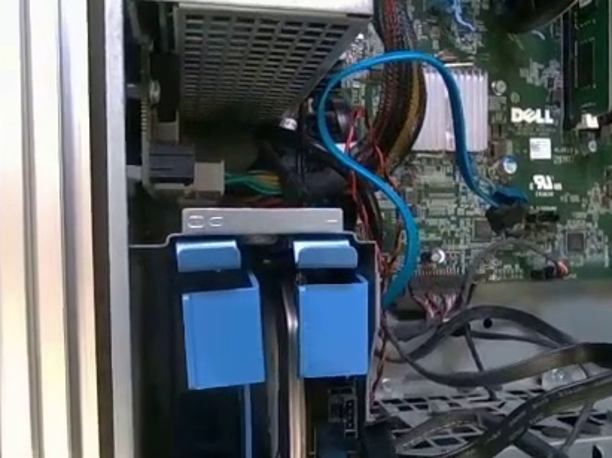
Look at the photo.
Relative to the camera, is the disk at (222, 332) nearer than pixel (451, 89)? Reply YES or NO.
YES
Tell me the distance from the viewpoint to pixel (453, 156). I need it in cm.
Roughly 31.9 cm
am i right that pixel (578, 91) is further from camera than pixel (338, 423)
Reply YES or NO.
YES
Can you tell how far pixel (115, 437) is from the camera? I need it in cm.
Roughly 14.0 cm
